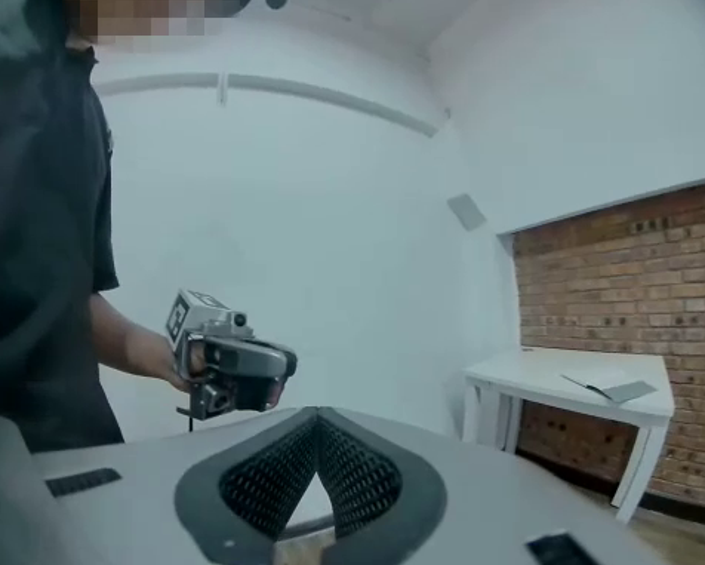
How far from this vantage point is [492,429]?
3.453 ft

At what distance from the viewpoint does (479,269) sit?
1.24 m

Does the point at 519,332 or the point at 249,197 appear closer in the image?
the point at 249,197

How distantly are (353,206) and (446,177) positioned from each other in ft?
2.32

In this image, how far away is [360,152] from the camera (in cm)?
109.1

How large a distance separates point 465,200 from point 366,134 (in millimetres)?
654

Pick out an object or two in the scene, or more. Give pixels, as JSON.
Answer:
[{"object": "table", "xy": [550, 374]}, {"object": "notebook", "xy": [613, 392]}]

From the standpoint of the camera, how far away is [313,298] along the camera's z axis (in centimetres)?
87.3

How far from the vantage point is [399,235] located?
43.21 inches

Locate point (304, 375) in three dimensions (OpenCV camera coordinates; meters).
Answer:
(-0.184, 0.366, 0.811)

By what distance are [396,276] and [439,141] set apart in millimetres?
1008

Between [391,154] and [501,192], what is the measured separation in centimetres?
64.6

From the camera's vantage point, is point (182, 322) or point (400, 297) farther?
point (400, 297)

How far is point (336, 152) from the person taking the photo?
1032 millimetres

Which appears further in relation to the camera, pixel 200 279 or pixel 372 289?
pixel 372 289

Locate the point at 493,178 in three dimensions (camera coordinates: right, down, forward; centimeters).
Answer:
(82.5, -60.6, 116.4)

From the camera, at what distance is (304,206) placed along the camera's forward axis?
0.92 meters

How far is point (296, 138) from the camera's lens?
95.4cm
